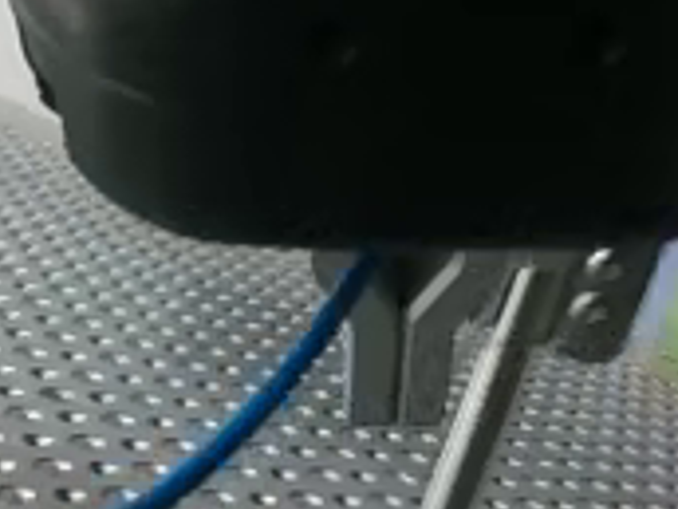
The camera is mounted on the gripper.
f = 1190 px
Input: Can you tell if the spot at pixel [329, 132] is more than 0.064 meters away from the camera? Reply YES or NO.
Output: YES
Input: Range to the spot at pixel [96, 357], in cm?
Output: 38.5 centimeters
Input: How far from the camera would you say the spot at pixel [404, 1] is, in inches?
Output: 3.2 inches
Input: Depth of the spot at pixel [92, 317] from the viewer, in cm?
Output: 41.8 centimeters
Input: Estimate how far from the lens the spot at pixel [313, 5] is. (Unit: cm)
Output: 8.2 centimeters
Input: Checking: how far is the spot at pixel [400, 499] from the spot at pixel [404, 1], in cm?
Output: 28.9 centimeters
